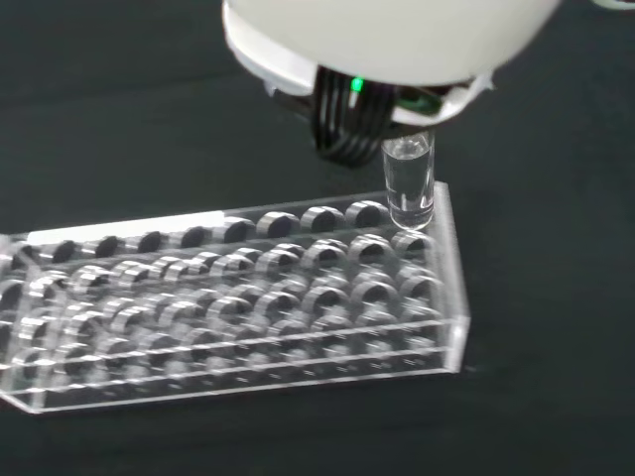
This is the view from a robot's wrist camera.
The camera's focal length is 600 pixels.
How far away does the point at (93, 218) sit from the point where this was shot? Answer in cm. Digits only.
43.2
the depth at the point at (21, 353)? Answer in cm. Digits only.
36.3
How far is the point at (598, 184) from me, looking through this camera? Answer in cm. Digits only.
39.7
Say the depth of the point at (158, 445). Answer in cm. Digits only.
34.3
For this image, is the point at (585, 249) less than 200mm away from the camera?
Nope
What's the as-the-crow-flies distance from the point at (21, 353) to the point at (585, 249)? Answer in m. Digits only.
0.346
